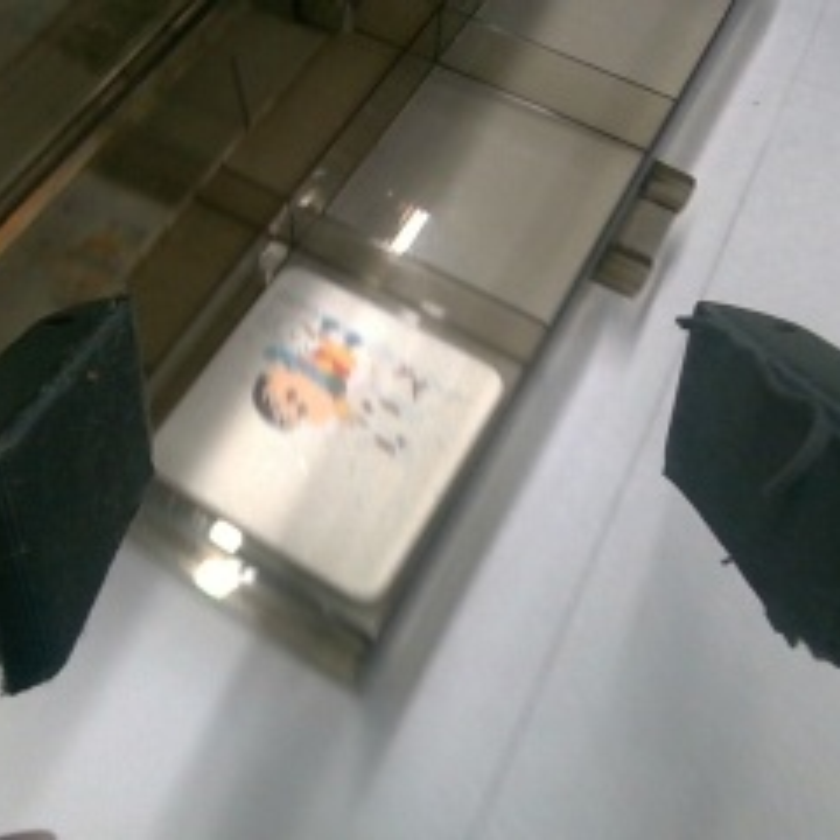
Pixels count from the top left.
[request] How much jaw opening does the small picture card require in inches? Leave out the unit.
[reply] 2.4
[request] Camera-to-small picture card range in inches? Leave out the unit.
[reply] 6.6
